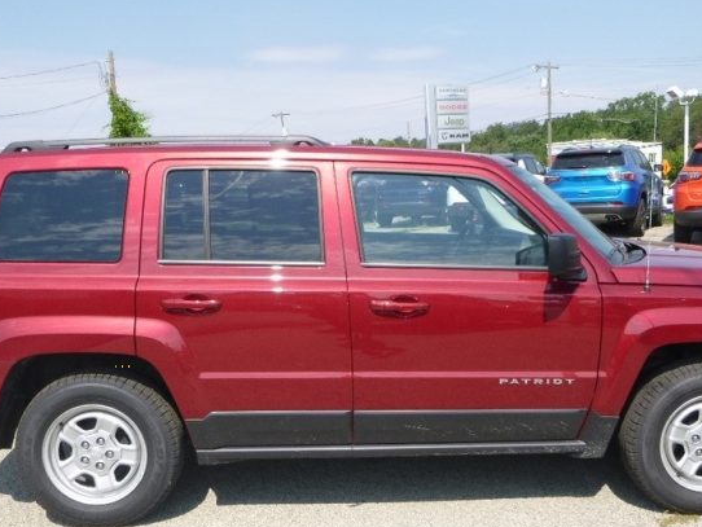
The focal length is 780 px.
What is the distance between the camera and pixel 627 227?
1450 cm

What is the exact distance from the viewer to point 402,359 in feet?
12.4

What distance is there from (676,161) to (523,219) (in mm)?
75173

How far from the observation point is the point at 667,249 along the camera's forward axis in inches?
180

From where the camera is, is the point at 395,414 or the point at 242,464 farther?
the point at 242,464

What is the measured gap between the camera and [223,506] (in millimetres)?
4133

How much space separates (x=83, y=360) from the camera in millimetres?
3971

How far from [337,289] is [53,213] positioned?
4.88 feet

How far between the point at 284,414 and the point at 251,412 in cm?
16

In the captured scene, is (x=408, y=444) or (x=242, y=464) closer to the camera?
(x=408, y=444)

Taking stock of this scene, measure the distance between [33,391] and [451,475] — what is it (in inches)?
91.9

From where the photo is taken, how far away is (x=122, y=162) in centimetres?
399

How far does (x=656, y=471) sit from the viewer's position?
12.6 feet

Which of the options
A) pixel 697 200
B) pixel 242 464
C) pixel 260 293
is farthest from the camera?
pixel 697 200

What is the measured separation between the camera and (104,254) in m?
3.88

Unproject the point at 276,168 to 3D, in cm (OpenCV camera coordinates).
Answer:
(-37, -47, 395)

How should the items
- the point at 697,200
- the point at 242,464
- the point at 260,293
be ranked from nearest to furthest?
the point at 260,293, the point at 242,464, the point at 697,200

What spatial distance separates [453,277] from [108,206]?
1762mm

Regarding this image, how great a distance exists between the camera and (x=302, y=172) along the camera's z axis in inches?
156

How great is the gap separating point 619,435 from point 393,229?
158 cm

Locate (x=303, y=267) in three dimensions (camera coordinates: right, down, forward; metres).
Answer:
(-0.23, 0.02, 3.82)

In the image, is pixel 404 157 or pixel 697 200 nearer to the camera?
pixel 404 157

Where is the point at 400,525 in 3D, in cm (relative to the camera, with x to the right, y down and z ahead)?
(25, 131, 385)
